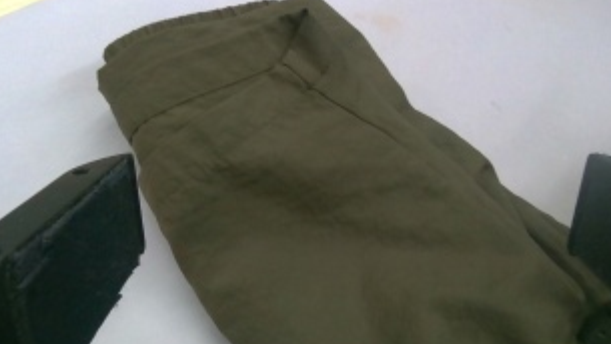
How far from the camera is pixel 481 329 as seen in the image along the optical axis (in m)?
0.189

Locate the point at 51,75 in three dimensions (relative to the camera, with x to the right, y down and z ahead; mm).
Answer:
(-137, -52, 232)

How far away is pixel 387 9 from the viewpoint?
0.315 metres

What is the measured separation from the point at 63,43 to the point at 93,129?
0.060m

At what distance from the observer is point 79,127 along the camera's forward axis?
8.75 inches

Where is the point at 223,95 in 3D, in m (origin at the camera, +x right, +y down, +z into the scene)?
(-0.036, -0.034, 0.193)

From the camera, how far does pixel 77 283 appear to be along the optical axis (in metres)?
0.071

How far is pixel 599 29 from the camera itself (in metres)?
0.361

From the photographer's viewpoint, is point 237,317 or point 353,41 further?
point 353,41

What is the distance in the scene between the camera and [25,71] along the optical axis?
0.230 meters

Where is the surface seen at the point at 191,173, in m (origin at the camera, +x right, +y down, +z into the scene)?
(-0.048, 0.000, 0.183)

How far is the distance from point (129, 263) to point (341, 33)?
0.175 metres

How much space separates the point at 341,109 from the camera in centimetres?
20.5

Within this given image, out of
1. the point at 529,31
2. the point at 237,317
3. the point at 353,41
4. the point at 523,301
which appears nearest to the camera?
the point at 237,317

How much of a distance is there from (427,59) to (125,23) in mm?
198

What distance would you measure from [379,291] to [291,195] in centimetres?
5.7

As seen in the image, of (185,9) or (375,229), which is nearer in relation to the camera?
(375,229)

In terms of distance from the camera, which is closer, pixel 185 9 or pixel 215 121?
pixel 215 121

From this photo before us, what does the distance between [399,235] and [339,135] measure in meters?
0.054

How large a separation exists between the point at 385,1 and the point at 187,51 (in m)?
0.186

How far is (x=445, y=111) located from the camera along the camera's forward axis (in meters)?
0.282

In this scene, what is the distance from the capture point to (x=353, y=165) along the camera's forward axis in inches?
8.06

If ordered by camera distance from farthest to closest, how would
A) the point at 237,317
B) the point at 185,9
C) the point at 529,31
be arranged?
the point at 529,31 → the point at 185,9 → the point at 237,317
